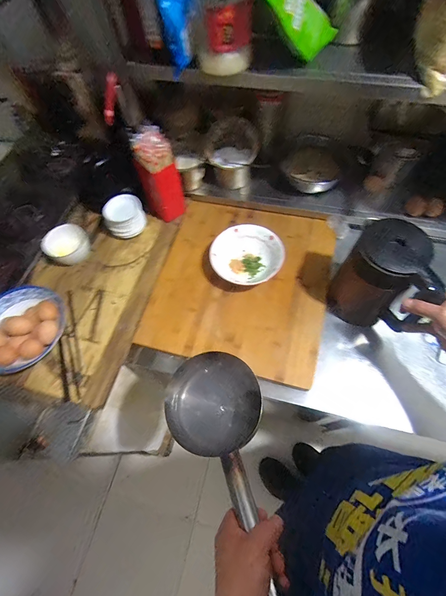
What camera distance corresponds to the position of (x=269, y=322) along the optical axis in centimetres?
70.6

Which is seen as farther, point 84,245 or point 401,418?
point 84,245

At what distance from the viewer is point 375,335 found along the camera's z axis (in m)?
0.700

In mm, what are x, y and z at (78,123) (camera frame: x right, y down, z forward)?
(-531, -640, 1072)

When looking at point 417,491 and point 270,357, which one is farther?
point 270,357

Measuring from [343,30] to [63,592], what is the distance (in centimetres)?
202.6

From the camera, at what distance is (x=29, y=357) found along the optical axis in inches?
24.84

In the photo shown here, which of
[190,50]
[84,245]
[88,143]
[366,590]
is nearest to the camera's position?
[366,590]

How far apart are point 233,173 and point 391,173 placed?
448mm

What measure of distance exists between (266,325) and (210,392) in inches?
9.34

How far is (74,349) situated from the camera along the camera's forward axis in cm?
66.8

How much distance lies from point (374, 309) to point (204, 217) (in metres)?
0.537

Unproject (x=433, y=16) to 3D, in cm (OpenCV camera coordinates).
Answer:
(37.6, -50.2, 52.1)

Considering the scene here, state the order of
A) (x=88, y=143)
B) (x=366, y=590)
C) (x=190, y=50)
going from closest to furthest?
(x=366, y=590)
(x=190, y=50)
(x=88, y=143)

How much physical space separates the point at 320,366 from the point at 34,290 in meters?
0.691

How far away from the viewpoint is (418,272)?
0.529 m

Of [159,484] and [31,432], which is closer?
[31,432]

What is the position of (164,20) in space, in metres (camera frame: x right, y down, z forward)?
(-0.103, -0.489, 0.514)

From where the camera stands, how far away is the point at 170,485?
1204 millimetres

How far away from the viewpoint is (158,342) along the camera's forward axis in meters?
0.687

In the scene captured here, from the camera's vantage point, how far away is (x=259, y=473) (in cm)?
124.3

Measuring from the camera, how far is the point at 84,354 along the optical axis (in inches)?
26.09

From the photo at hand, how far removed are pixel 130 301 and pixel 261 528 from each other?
0.534 metres
